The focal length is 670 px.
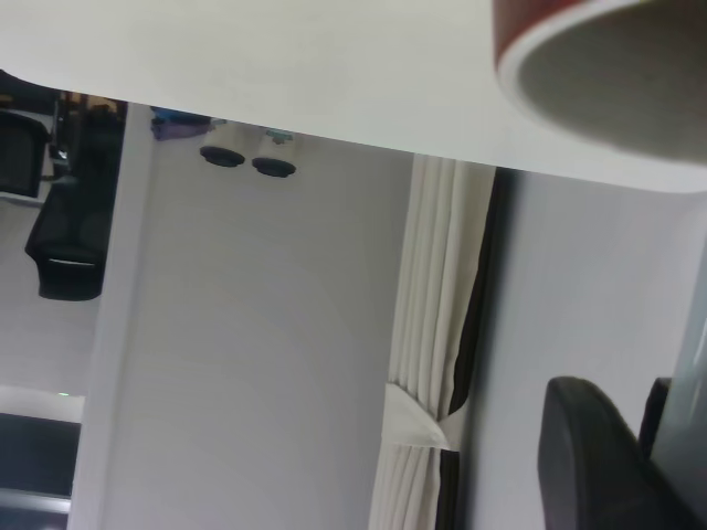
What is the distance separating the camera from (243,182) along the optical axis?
1514 mm

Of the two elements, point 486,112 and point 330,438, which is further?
point 330,438

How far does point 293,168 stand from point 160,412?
0.602m

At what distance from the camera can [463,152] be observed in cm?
58.6

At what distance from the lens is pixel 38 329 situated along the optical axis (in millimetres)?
4149

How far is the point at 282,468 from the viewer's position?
1.467 metres

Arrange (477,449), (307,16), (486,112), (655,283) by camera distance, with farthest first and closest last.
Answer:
(477,449), (655,283), (486,112), (307,16)

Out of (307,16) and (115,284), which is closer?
(307,16)

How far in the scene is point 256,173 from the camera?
1.515 m

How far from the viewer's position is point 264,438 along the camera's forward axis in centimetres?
146.9

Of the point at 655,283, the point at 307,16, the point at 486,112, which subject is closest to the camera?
the point at 307,16

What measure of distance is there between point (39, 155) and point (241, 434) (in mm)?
2036

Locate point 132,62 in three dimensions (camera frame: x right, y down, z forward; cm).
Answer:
(-16.0, -14.8, 47.8)

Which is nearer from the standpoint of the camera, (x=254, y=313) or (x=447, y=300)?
(x=447, y=300)

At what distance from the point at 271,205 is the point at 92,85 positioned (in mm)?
931

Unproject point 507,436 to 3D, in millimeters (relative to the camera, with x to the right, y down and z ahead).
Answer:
(236, 264, 1095)

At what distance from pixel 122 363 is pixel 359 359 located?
1.673 feet

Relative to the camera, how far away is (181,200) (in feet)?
4.928

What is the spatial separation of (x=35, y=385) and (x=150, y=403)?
10.211ft

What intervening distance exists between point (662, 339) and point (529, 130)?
1.056 ft

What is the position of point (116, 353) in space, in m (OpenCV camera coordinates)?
(-0.524, 0.174, 1.461)

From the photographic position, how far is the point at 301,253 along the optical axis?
1.506 meters

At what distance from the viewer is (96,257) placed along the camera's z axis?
3.301 m
